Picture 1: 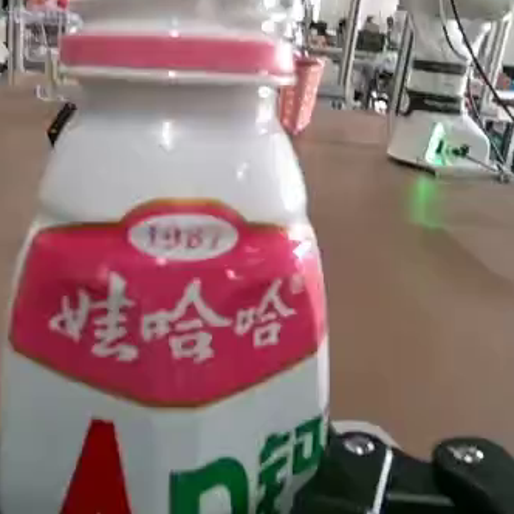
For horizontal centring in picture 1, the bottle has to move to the right.
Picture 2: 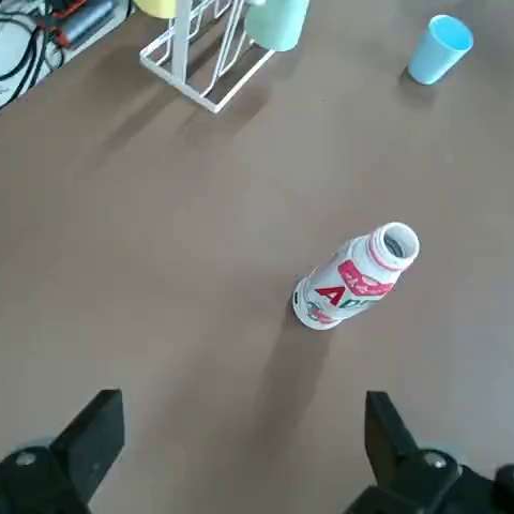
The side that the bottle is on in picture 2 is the right.
